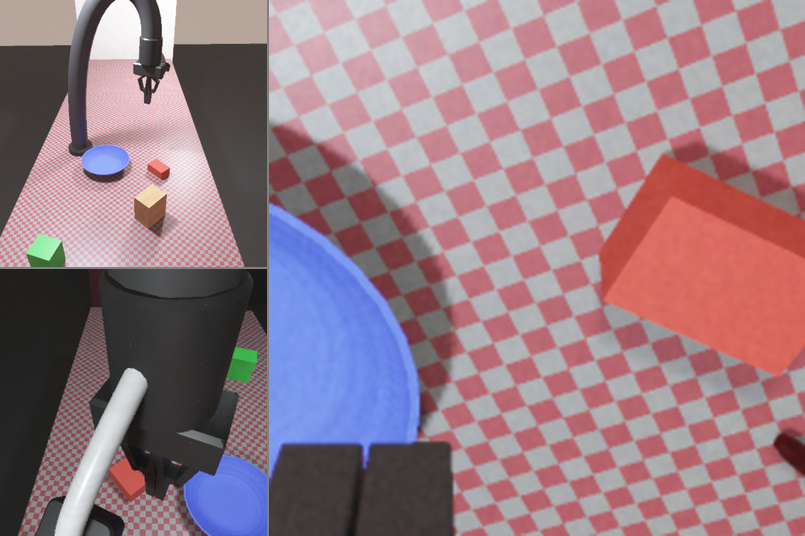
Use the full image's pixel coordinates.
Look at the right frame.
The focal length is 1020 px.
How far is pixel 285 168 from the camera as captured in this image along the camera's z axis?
324 millimetres

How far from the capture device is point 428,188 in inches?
12.90

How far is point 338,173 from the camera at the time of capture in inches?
12.80

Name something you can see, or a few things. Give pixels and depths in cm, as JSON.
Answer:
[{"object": "block", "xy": [724, 268], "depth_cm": 30.9}]

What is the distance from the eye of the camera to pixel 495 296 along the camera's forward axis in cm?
35.0

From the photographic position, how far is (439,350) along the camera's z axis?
36.3 cm

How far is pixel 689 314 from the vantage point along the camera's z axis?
1.044 feet

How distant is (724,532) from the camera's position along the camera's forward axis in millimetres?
410
